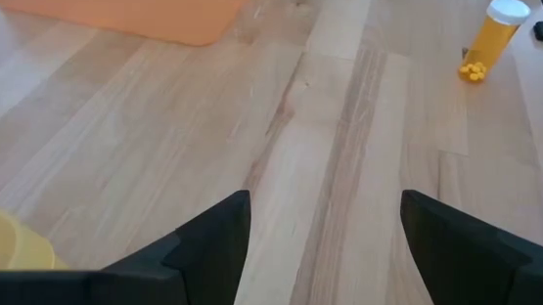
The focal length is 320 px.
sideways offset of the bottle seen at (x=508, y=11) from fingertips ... right: 13.7 centimetres
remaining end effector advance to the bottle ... 14.5 centimetres
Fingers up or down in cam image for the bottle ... up
